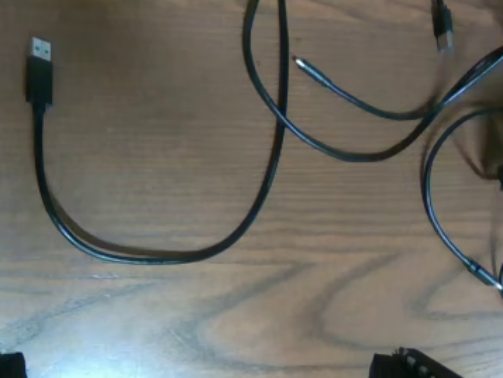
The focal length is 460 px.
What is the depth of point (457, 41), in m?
0.386
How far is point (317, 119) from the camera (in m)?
0.339
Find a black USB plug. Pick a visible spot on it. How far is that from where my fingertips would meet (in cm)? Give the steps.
Where the fingertips would meet: pixel (196, 375), depth: about 9.5 cm
Black USB plug: pixel (38, 66), depth: about 27.5 cm
Ahead = object depth - fingertip depth = 27.5 - 9.5 = 18.0 cm
Right of the fingertips: about -9.7 cm
Down from the fingertips: about -12.2 cm
Straight-line distance = sqrt(ahead^2 + right^2 + down^2) = sqrt(18.0^2 + (-9.7)^2 + (-12.2)^2) = 23.8 cm
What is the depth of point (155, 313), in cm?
29.4
